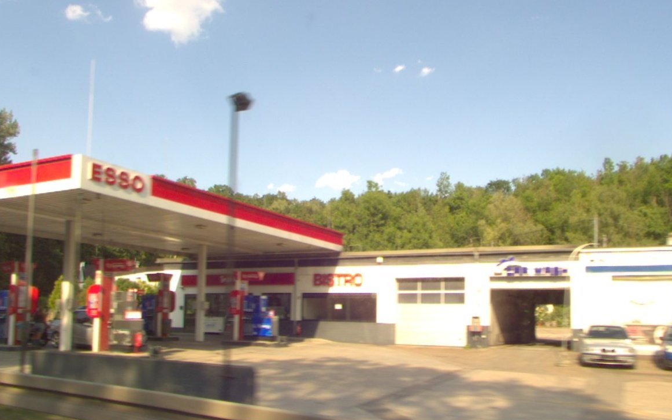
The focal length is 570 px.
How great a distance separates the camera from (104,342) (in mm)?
19314

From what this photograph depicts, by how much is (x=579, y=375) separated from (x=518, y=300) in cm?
1573

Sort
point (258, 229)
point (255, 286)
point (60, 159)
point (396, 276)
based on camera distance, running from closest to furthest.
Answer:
point (60, 159) → point (258, 229) → point (396, 276) → point (255, 286)

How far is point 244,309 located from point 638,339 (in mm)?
16064

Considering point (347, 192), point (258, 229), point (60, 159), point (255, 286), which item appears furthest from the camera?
point (347, 192)

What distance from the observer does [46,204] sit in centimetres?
1913

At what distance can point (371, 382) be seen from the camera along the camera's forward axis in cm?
1448

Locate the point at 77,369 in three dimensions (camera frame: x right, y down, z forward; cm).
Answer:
(-489, 290, 1071)

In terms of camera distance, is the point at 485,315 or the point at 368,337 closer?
the point at 485,315

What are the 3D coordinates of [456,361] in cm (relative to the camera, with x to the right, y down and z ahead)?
(443, 535, 2029)

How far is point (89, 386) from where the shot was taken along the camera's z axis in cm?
1045

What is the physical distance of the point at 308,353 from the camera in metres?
22.1

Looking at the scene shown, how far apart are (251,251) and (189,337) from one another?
5.55 metres

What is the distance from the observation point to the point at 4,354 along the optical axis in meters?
19.0

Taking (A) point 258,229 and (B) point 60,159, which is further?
(A) point 258,229

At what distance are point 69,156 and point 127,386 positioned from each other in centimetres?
853

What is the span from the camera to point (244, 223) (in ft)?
72.5

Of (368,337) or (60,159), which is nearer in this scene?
(60,159)

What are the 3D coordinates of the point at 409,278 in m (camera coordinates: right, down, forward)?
(3.58, 3.16, 27.07)

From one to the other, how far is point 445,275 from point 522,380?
10.8 m

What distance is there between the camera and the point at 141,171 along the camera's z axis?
17663 millimetres

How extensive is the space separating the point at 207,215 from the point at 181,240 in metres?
6.19

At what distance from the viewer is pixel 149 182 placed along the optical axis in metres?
18.1
